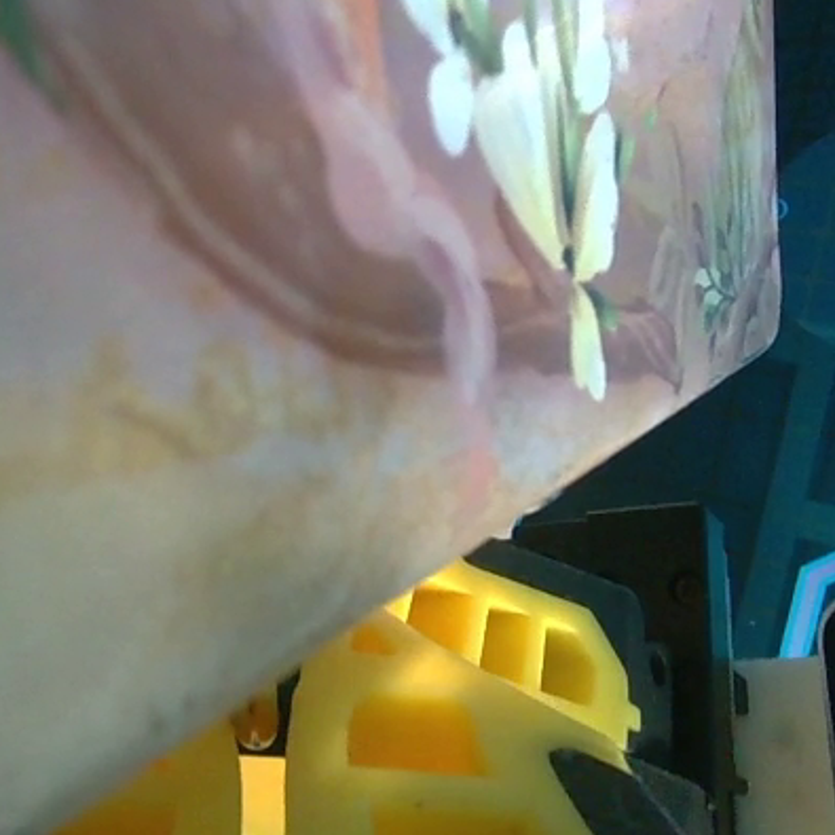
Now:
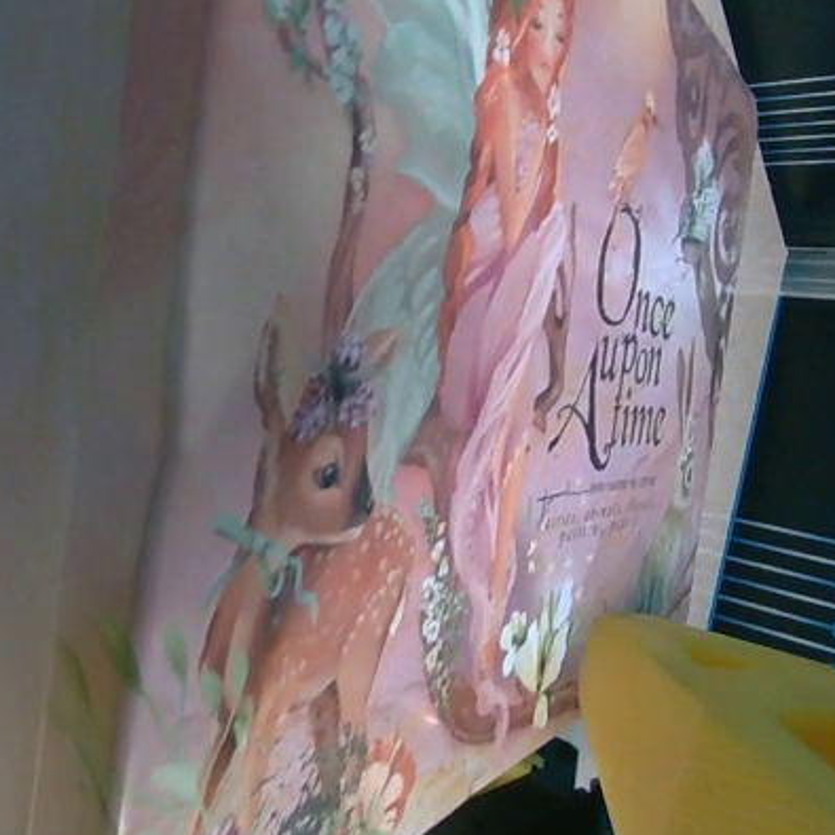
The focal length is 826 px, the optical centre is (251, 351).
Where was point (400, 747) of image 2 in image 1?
moved
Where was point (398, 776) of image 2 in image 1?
moved
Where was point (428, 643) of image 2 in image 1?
moved
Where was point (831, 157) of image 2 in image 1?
out of view
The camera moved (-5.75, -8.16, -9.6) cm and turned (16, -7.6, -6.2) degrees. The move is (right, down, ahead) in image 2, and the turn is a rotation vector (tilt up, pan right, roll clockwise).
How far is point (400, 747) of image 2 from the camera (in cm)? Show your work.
Same point in image 1: it moved, so can't triangulate
Depth by eye ≈ 13.5 cm
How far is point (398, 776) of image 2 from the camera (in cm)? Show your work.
Same point in image 1: it moved, so can't triangulate
Depth by eye ≈ 13.5 cm
